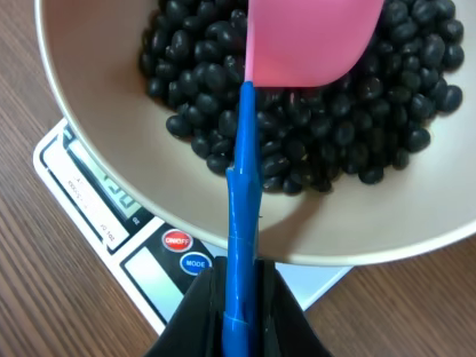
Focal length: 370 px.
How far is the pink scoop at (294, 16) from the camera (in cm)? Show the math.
Physical size ≈ 3.3 cm
Opposite edges: (248, 16), (378, 16)
Size in pixels = 378 − 248 = 130 px
Distance from the camera = focal length × physical size / size in pixels = 370 × 3.3 / 130 = 9.4 cm
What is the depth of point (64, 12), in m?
0.118
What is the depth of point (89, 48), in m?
0.128
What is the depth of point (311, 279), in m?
0.168
